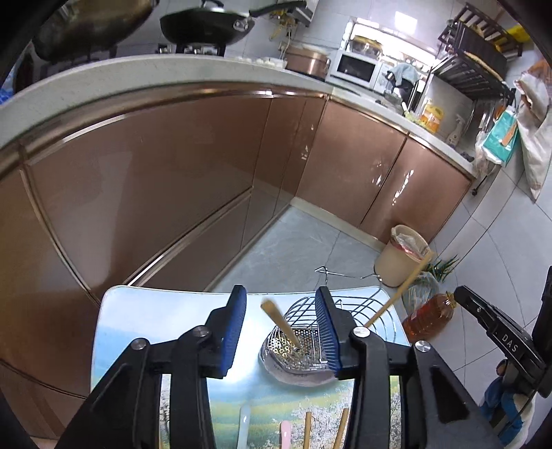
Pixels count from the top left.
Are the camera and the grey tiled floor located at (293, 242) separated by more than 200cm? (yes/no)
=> no
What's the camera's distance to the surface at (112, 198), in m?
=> 0.244m
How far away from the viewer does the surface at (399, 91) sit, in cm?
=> 101.9cm
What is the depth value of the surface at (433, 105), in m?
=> 0.991m
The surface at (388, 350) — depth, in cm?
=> 6.5cm
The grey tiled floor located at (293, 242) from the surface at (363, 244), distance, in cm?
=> 48.1cm
